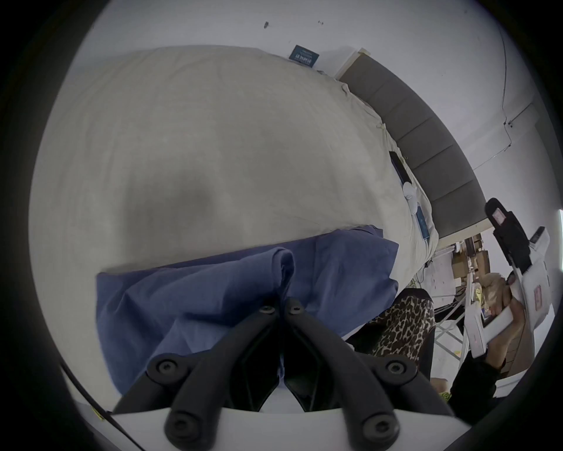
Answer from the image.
range to the surface at (285,235): 0.23 m.
depth of the surface at (354,150): 0.42 m.
depth reading for the surface at (160,143): 0.19 m.
lens-to-surface at (158,213) distance: 0.16 m.
the surface at (165,130) depth estimate: 0.20 m.
